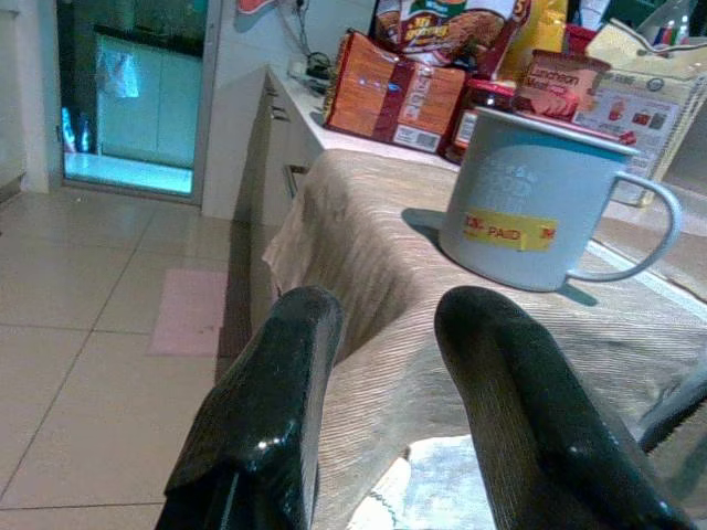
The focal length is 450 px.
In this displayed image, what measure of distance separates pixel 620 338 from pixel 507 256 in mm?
76

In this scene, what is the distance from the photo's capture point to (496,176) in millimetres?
229

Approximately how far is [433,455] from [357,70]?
0.486 meters

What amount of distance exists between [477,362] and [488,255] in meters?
0.165

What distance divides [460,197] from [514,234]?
0.124 ft

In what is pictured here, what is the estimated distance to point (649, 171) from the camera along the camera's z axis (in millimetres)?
620

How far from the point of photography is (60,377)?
3.630ft

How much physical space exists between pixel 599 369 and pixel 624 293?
0.062 m

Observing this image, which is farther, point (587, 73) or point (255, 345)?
point (587, 73)

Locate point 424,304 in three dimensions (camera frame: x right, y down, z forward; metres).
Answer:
(0.031, 0.018, 0.211)

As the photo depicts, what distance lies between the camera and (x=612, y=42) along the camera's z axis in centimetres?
63.3

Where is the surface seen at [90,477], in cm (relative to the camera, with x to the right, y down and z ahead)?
(-54.5, 42.6, 90.9)

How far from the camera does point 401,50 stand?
0.583 metres

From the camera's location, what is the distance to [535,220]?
226mm

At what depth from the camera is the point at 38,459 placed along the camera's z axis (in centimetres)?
91.4

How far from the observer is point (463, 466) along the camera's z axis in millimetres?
264

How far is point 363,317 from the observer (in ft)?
0.865

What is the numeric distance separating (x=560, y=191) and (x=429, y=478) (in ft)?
0.567

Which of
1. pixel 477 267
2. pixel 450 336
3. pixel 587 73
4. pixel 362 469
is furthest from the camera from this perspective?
pixel 587 73

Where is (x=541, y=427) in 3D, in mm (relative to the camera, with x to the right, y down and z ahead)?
(24, 21, 60)

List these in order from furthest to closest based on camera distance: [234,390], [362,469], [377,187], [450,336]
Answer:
[377,187]
[362,469]
[450,336]
[234,390]

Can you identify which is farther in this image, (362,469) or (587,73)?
(587,73)

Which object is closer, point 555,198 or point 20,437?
point 555,198
